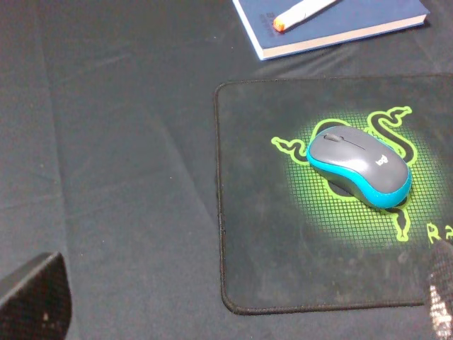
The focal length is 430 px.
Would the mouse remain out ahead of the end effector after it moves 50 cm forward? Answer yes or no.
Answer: no
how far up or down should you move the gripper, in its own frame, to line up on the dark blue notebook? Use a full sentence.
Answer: On the wrist cam picture, the dark blue notebook is away from where the fingers aim, vertically, by 4.1 cm up.
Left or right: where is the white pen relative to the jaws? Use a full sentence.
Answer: From the hand's current position, the white pen is to the right.
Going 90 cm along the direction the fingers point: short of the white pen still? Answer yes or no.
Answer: no
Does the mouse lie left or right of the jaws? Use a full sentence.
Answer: For alignment with the mouse, the direction of travel is right.
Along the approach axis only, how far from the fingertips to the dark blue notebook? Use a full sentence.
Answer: The fingertips would draw even with the dark blue notebook after a forward move of 42.4 cm.
